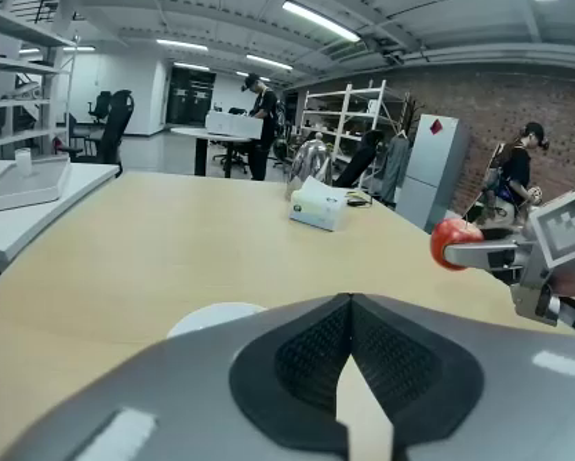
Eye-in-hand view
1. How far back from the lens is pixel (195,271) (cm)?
35.5cm
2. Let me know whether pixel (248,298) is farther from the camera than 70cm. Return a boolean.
False
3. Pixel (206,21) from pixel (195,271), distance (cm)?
515.8cm
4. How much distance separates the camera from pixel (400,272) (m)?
0.401m
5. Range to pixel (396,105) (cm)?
290.0cm
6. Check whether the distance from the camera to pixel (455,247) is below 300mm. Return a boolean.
True
